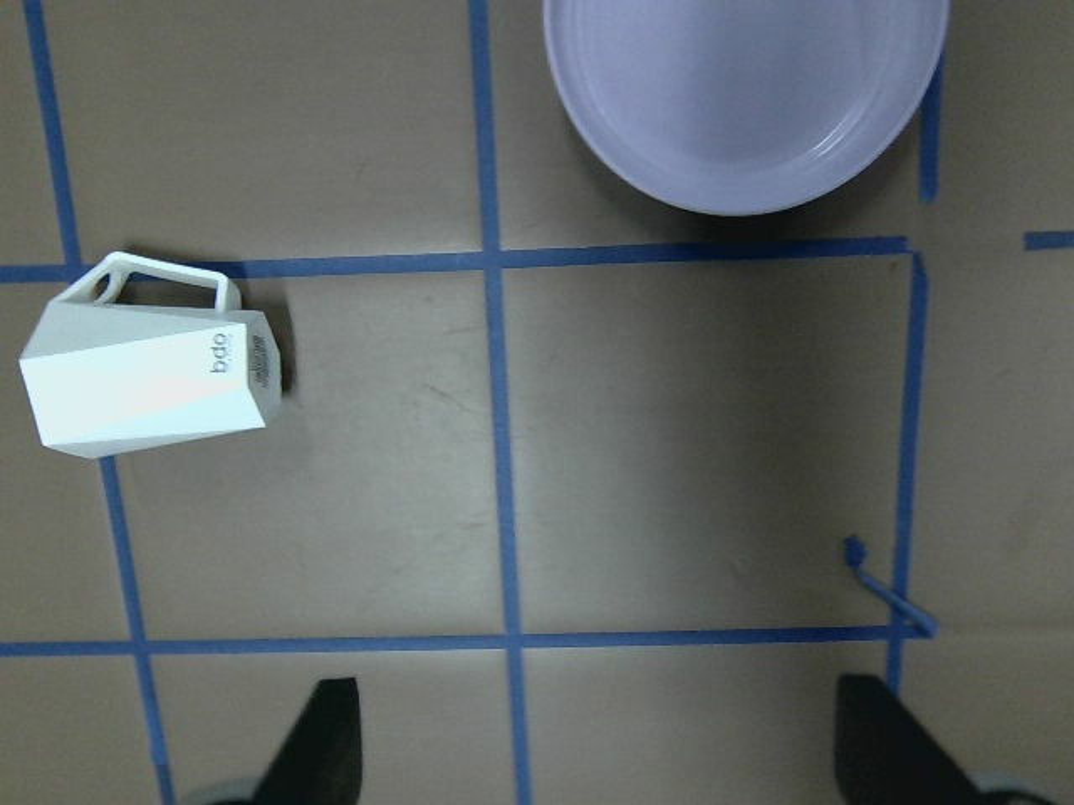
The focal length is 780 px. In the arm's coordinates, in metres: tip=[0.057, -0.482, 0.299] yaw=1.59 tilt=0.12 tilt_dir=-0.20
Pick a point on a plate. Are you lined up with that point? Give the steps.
Plate: at (732, 108)
Where the gripper would land: (576, 386)
Offset right in the image ≈ 0.083 m
Offset up in the image ≈ 0.153 m
Image right, in the arm's axes = (cos(yaw), sin(yaw)) = (cos(1.59), sin(1.59)) = (-0.019, 1.000)
Image up, in the arm's axes = (-sin(yaw), cos(yaw)) = (-1.000, -0.019)
Move = offset right × image right + offset up × image up = 0.083 × (-0.019, 1.000) + 0.153 × (-1.000, -0.019) = (-0.155, 0.080) m
Goal = tip + move = (0.057, -0.482) + (-0.155, 0.080) = (-0.098, -0.402) m
Distance to move = √((-0.155)² + 0.080²) = 0.174 m
Lined up (within 0.02 m)? 0.174 ≥ 0.02, so no
